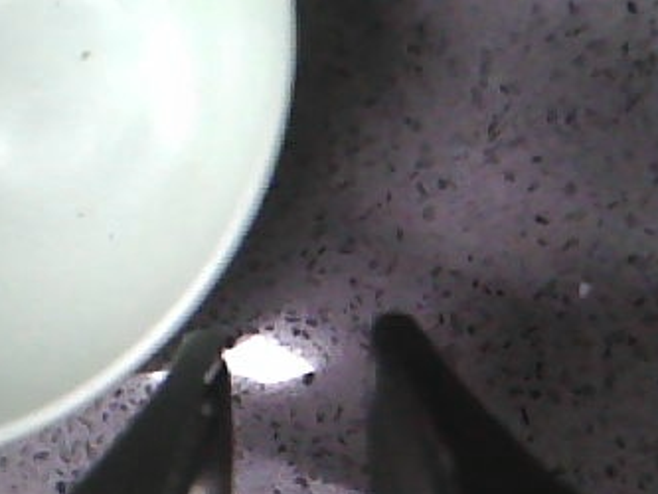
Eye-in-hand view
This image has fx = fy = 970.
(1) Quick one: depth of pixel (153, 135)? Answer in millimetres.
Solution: About 201 millimeters.
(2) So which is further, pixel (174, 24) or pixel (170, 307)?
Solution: Pixel (174, 24), I'd say.
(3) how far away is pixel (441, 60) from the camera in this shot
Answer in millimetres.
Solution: 200 millimeters or so.
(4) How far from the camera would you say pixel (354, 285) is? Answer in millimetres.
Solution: I'd say 201 millimeters.
